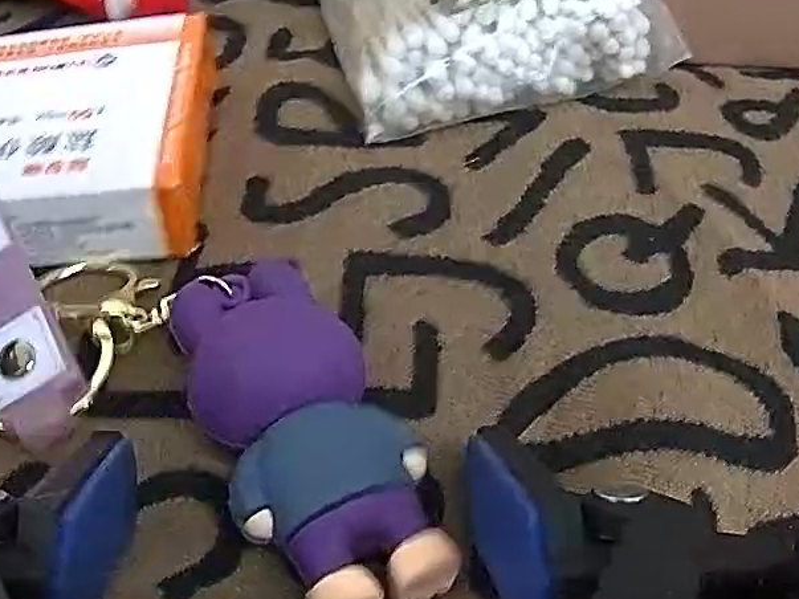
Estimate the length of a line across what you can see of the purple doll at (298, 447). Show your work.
Physical size: about 2.5 cm
Endpoints: (233, 473), (386, 413)
Size in the image = sqrt((386 - 233)^2 + (473 - 413)^2) = 164 px
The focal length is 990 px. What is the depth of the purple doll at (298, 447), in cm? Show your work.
Distance = focal length * physical size / size in the image = 990 * 2.5 / 164 = 15.1 cm
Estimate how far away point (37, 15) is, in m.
0.28
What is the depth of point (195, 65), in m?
0.22
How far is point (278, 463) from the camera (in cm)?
14.4
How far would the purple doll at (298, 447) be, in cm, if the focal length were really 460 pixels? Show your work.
Distance = focal length * physical size / size in the image = 460 * 2.5 / 164 = 7.0 cm
